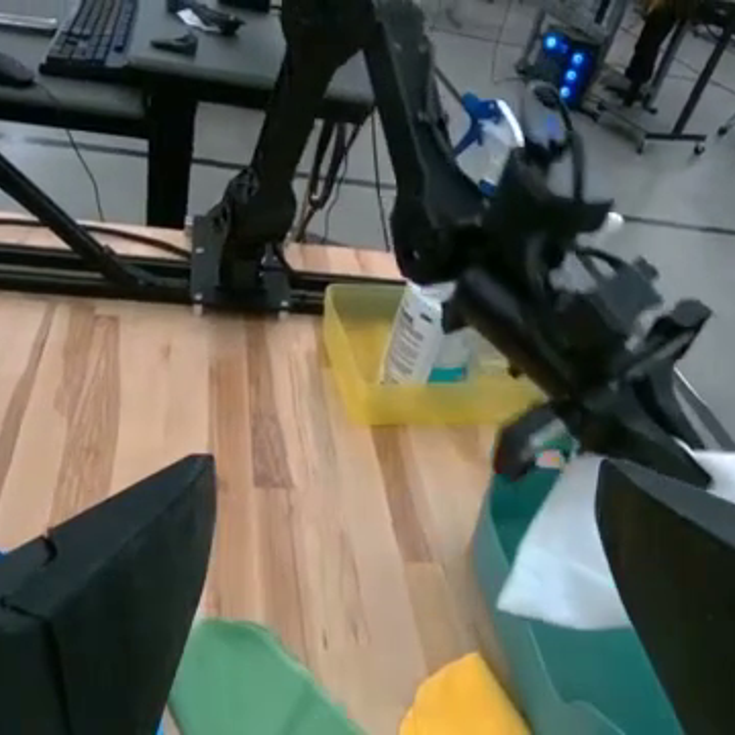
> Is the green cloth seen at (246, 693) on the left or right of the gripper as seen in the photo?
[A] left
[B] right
[A]
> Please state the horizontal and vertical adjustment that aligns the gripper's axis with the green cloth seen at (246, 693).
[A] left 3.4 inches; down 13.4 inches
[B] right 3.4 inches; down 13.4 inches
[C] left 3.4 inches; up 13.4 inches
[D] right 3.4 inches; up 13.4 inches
[A]
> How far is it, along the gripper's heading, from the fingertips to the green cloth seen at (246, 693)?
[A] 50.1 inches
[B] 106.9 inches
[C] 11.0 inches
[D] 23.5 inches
[C]
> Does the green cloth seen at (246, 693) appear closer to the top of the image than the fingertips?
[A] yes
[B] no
[B]
